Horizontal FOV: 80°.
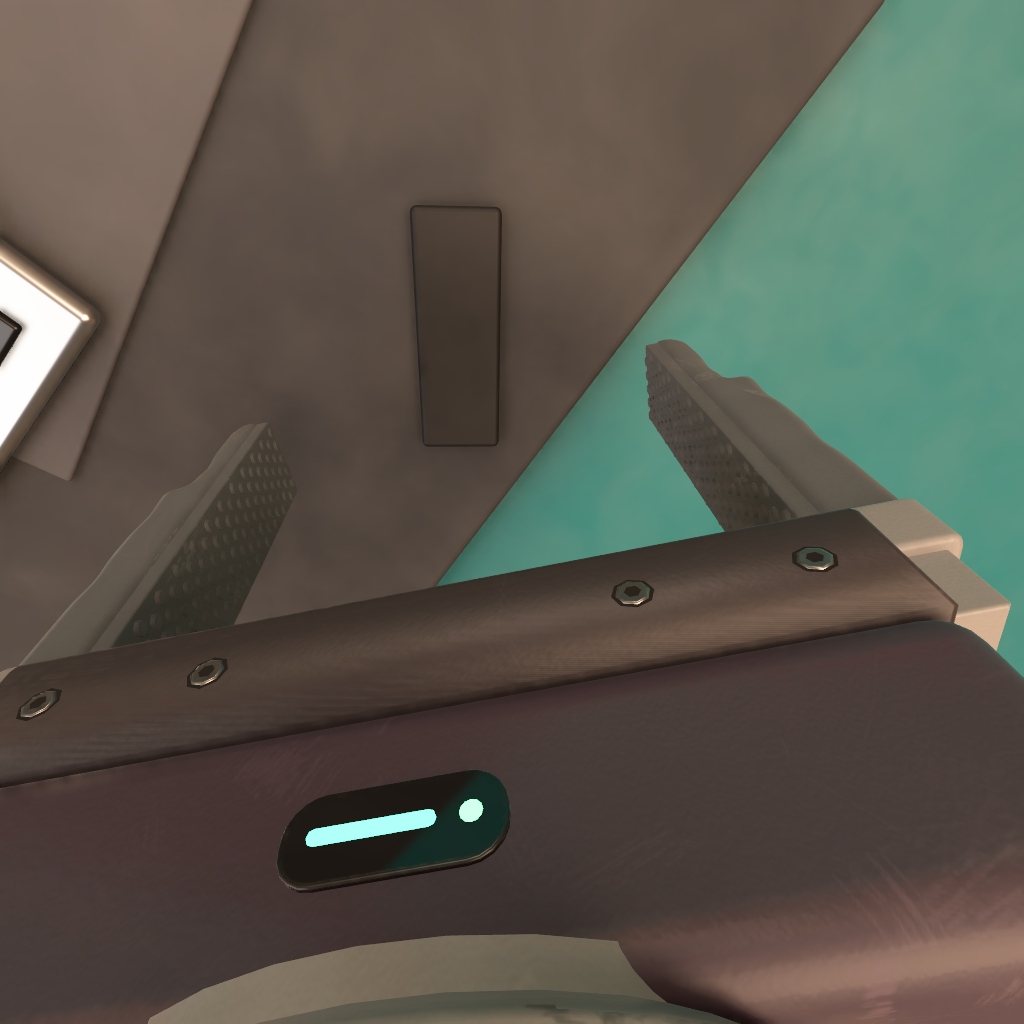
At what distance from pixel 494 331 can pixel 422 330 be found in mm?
24

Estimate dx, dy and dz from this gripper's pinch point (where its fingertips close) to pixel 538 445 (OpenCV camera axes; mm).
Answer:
(24, 2, 49)

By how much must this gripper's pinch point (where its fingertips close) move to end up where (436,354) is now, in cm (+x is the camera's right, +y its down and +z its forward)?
(-1.1, -2.6, 2.4)

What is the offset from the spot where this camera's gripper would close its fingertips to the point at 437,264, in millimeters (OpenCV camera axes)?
(-9, -50, 9)

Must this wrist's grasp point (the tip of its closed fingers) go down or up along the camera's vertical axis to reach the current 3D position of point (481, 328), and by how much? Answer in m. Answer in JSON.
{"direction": "up", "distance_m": 0.034}

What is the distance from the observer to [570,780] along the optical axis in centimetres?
5.1

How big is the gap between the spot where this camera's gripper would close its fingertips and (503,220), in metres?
0.07

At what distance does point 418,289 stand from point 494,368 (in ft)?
0.12

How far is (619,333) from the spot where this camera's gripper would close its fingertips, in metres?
0.07

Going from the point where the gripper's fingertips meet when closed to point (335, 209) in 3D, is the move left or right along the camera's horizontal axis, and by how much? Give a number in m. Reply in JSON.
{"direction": "left", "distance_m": 0.039}

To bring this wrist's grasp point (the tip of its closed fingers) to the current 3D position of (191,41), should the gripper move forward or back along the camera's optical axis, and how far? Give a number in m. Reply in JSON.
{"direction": "back", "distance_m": 0.022}

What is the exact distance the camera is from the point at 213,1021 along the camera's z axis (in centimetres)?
3.8

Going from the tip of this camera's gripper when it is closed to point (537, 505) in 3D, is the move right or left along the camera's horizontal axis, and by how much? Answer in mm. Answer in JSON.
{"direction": "right", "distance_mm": 25}

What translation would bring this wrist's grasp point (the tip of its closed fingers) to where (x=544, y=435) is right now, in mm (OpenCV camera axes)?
(27, -1, 46)

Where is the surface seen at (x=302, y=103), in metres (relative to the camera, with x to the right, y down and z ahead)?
(-0.059, -0.115, 0.172)

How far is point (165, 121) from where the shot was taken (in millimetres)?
169

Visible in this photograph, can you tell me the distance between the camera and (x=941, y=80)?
187mm

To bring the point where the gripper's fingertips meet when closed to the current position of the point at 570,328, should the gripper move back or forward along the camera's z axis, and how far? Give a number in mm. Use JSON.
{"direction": "forward", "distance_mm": 26}

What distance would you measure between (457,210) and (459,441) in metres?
0.08

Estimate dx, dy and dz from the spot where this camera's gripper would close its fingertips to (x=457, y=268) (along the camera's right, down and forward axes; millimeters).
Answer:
(-3, -50, 10)
